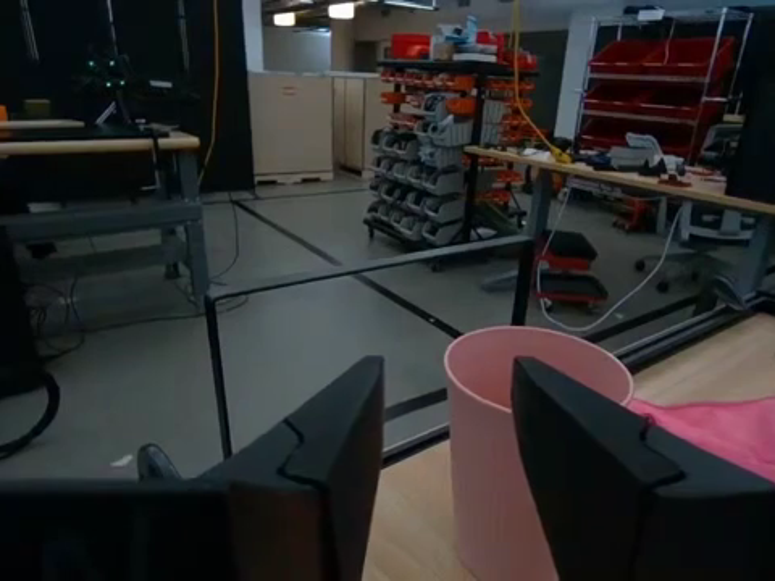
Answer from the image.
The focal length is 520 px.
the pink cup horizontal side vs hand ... right
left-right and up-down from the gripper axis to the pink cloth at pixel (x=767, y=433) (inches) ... right by 11.3 and down by 7.8
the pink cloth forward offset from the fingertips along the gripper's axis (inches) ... 10.6
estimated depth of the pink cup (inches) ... 9.2
